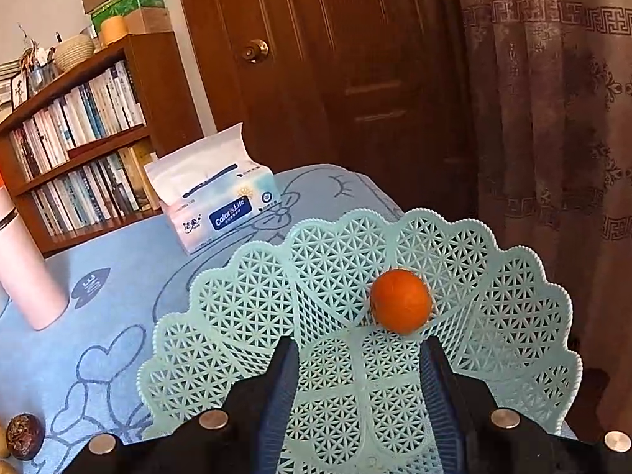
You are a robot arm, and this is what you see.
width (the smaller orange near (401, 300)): 0.037 m.
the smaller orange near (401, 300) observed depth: 0.218 m.
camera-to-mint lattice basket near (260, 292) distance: 0.238 m.
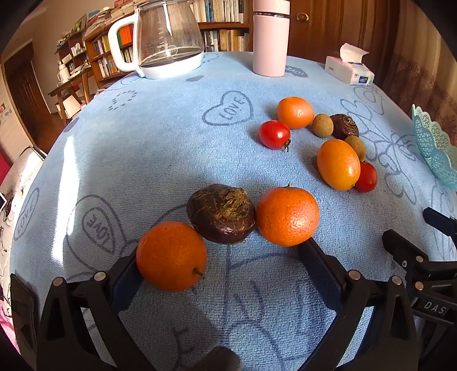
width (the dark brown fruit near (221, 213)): 0.041 m.
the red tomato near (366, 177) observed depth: 0.117 m.
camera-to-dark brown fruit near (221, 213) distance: 0.092 m.
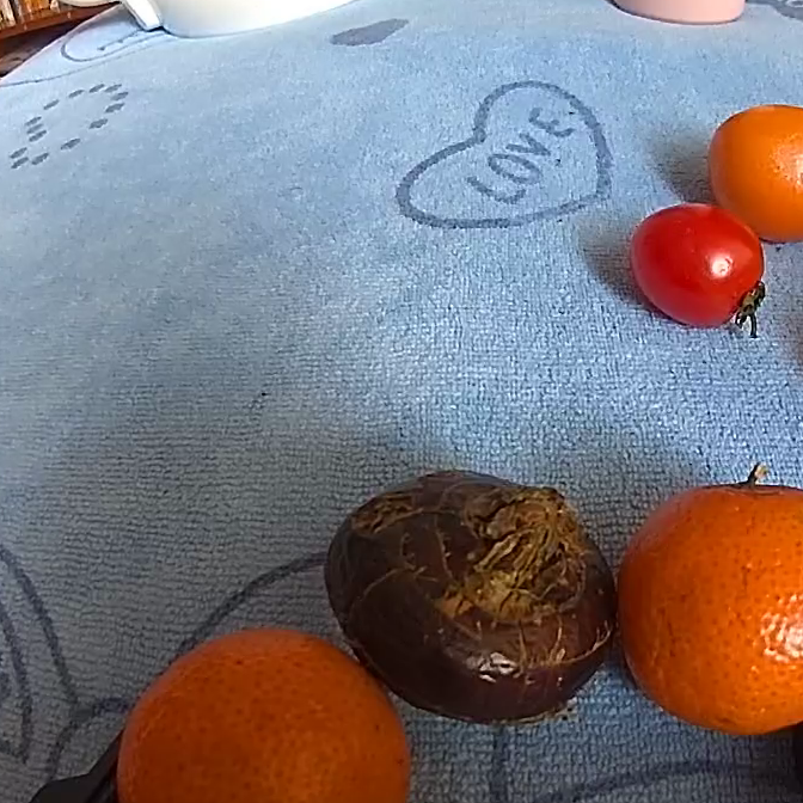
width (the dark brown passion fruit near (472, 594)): 0.041 m.
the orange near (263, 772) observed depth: 0.078 m.
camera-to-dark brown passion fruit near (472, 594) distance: 0.091 m.
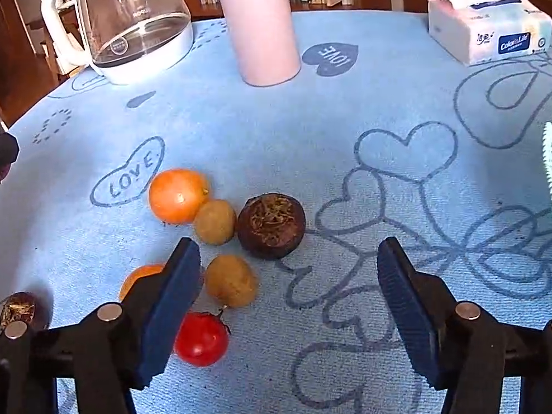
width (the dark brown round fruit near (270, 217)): 0.039 m.
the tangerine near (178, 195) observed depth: 0.208 m.
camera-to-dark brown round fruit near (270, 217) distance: 0.189 m.
